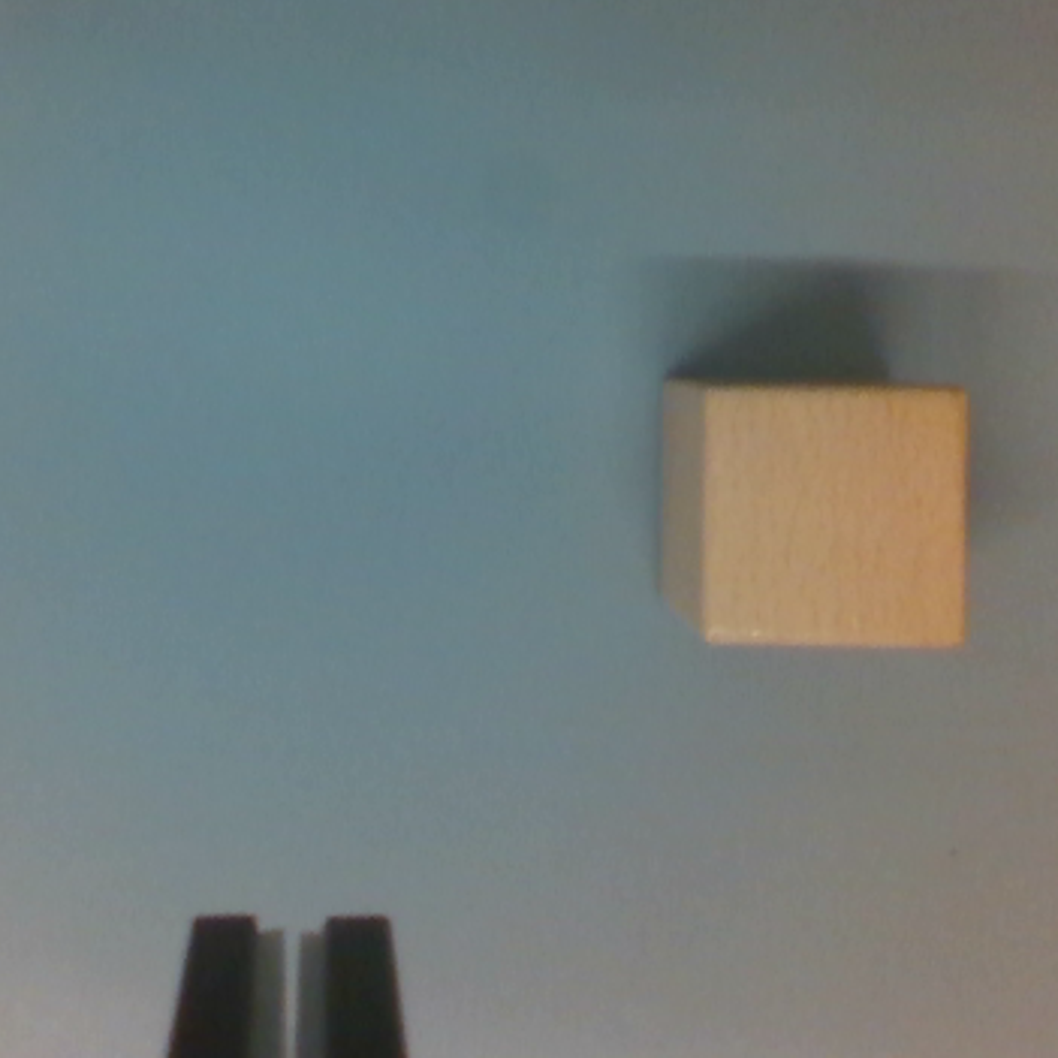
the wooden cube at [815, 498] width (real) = 5.2 cm
